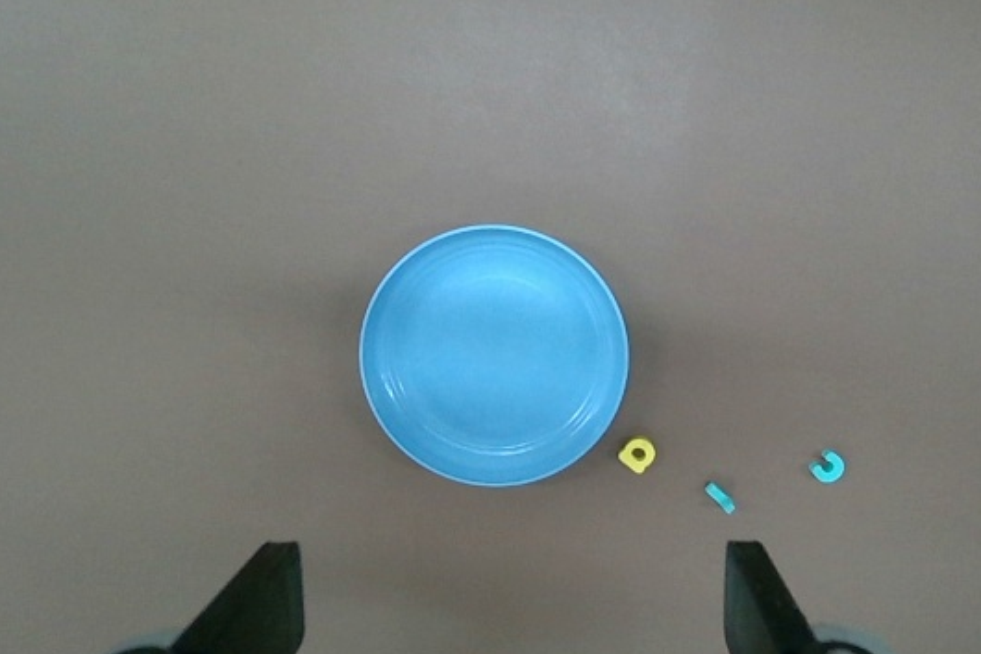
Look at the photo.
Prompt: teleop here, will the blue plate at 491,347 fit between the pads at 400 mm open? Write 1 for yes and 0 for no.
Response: 1

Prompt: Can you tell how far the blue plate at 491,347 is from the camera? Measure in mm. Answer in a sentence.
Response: I'd say 547 mm.

